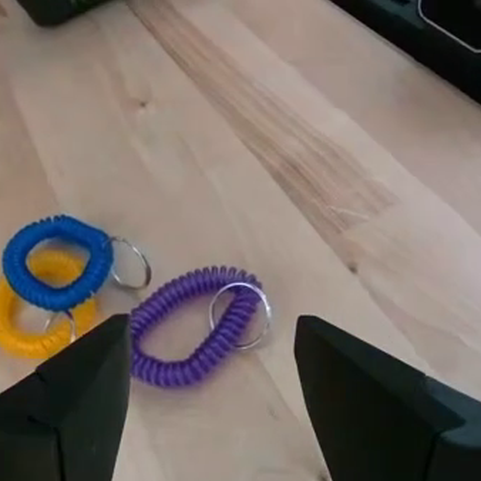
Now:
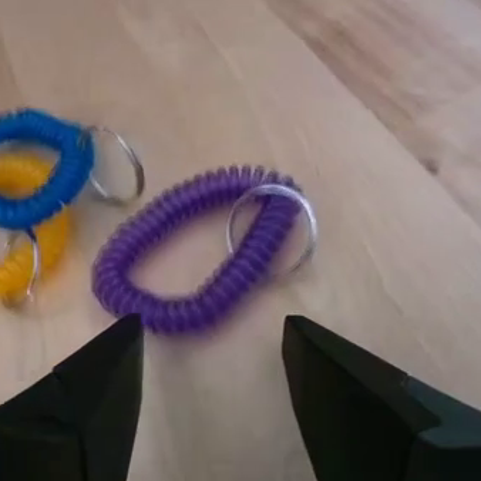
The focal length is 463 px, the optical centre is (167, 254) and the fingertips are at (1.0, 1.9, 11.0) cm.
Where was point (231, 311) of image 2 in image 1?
[212, 372]
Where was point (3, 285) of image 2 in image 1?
[47, 351]
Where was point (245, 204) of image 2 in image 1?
[222, 295]
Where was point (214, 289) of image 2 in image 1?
[200, 355]
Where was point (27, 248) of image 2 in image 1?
[65, 324]
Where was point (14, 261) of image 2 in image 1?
[55, 333]
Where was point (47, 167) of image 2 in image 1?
[81, 261]
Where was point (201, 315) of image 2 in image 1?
[191, 374]
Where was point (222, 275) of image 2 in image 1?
[206, 345]
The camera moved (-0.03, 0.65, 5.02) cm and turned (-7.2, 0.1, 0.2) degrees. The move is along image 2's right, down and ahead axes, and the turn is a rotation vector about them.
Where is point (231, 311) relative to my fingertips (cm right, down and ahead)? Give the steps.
In image 1: (212, 372)
Lens distortion: small
Without the rotation = (212, 372) rotated by (7.2, -0.1, -0.2) degrees = (210, 311)
Disparity in x = 210 - 231 = -21 px
Pixels from centre = 210 - 167 = 43 px
Depth = (focal length * move right - pixels from centre * move ahead) / disparity = (463 * (-0.03) - 43 * 5.02) / (-21) = (-13.89 - 215.86) / (-21) = -229.75 / (-21) = 10.9 cm
Right of the camera = (x - centre x) * depth / focal length = (231 - 167) * 10.9 / 463 = 1.5 cm
Down from the camera = (y - centre y) * depth / focal length = (311 - 254) * 10.9 / 463 = 1.3 cm
Offset = (right, down, depth) - fingertips = (1.5, 1.3, 10.9) - (1.0, 1.9, 11.0) = (0.5, -0.6, -0.1) cm
Between the fingers? yes
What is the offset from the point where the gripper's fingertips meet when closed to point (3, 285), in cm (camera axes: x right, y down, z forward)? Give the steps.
In image 1: (47, 351)
Lens distortion: small
Without the rotation = (47, 351) rotated by (7.2, -0.1, -0.2) degrees = (49, 292)
Disparity in x = 49 - 3 = 46 px
Pixels from centre = 49 - 167 = -118 px
Depth = (focal length * move right - pixels from centre * move ahead) / disparity = (463 * (-0.03) - (-118) * 5.02) / 46 = (-13.89 - (-592.36)) / 46 = 578.47 / 46 = 12.6 cm
Right of the camera = (x - centre x) * depth / focal length = (3 - 167) * 12.6 / 463 = -4.5 cm
Down from the camera = (y - centre y) * depth / focal length = (285 - 254) * 12.6 / 463 = 0.8 cm
Offset = (right, down, depth) - fingertips = (-4.5, 0.8, 12.6) - (1.0, 1.9, 11.0) = (-5.5, -1.1, 1.6) cm
Between the fingers? no
